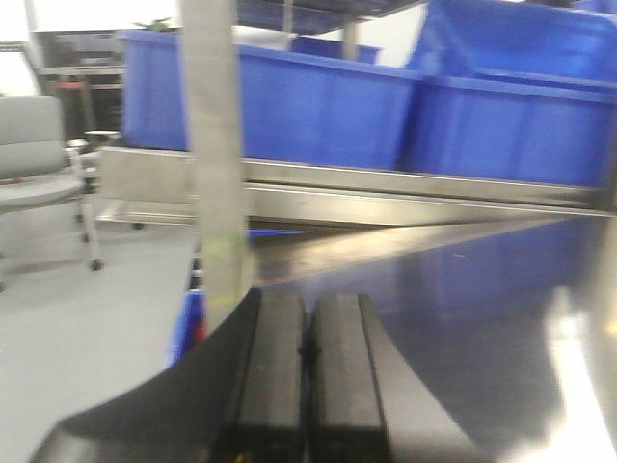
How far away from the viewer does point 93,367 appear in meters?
1.684

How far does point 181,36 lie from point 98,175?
0.981ft

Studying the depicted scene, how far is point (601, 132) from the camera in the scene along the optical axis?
0.724m

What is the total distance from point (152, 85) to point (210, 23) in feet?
0.631

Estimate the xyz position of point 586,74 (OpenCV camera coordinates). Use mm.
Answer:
(571, -268, 946)

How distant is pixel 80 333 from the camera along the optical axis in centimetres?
188.4

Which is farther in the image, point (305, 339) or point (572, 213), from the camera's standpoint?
point (572, 213)

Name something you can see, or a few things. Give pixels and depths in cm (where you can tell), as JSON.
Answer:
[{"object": "office chair", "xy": [34, 164]}, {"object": "steel post", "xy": [214, 144], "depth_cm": 55.2}]

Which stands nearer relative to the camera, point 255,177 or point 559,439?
point 559,439

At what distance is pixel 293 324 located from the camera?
0.319ft

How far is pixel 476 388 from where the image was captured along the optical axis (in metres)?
0.331

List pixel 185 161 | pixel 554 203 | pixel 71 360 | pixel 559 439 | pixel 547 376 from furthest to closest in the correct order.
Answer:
pixel 71 360 > pixel 554 203 > pixel 185 161 > pixel 547 376 > pixel 559 439

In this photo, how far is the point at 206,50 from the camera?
1.721 feet

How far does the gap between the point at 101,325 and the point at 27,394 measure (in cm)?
40.9

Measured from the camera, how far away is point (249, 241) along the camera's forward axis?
0.641 metres

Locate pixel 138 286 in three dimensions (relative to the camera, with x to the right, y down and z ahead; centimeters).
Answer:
(-75.0, 36.2, 225.1)

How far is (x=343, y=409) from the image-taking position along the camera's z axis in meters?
0.073

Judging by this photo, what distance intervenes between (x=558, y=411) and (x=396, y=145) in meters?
0.528
